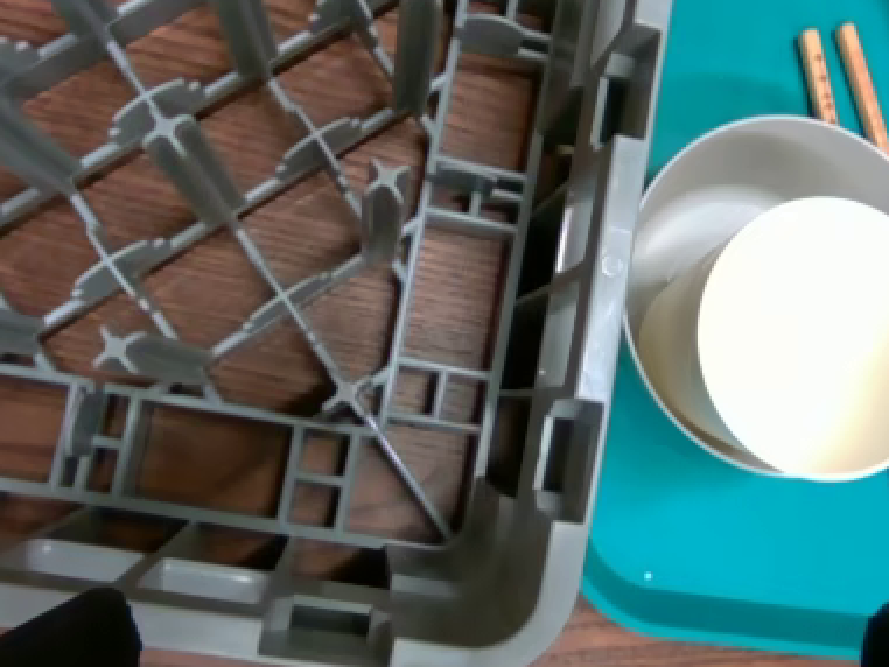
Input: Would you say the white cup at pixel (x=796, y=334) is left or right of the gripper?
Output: right
